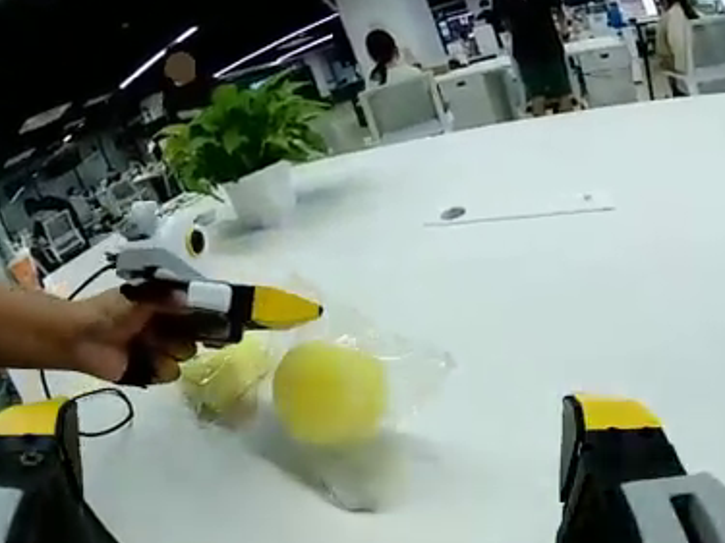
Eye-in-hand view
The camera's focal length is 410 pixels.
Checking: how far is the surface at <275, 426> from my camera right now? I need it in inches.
13.4 inches
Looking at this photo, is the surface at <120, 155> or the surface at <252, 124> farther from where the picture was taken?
the surface at <120, 155>
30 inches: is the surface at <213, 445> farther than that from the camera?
no
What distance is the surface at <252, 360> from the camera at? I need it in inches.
15.9 inches
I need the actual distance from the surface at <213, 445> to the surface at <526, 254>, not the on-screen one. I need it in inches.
15.4 inches
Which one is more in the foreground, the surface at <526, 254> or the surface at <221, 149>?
the surface at <526, 254>
